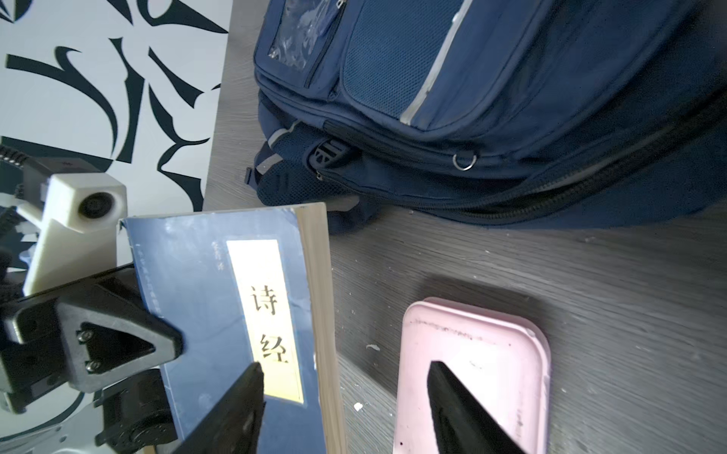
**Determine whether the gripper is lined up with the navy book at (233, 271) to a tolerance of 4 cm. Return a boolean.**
false

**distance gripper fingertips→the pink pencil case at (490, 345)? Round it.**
The gap is 10 cm.

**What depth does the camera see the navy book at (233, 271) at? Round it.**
About 14 cm from the camera.

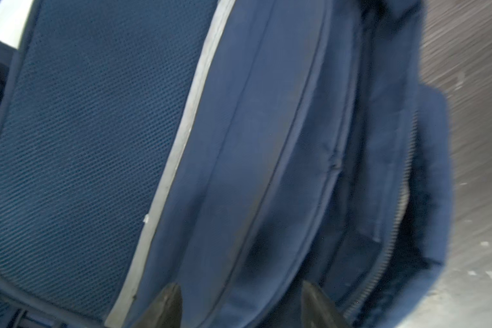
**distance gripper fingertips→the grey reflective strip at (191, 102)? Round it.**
The gap is 9 cm.

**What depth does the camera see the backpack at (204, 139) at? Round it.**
About 11 cm from the camera.

